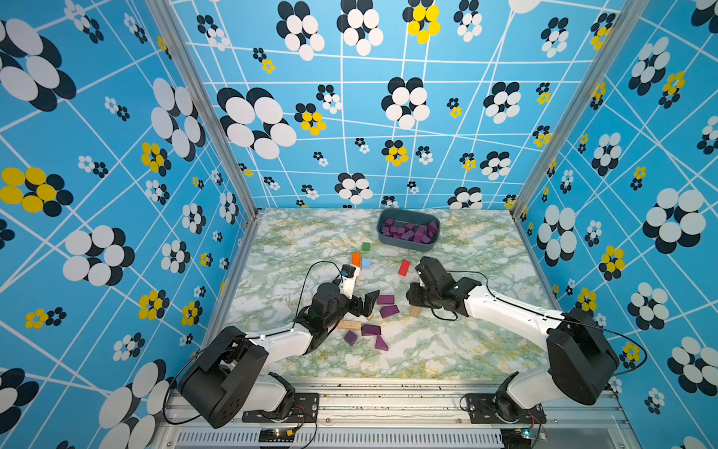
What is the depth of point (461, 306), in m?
0.615
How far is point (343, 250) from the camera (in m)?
1.101
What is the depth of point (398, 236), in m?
1.112
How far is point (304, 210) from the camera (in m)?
1.242
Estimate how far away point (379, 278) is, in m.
1.017
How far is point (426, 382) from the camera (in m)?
0.813
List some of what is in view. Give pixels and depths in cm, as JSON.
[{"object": "natural wood brick", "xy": [349, 325], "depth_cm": 89.2}, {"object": "teal storage bin", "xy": [407, 229], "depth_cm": 112.9}, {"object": "purple triangle block", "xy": [380, 344], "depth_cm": 84.5}, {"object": "purple cube", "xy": [350, 338], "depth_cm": 86.3}]
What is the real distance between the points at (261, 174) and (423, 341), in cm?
87.9
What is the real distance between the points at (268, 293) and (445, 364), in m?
0.632
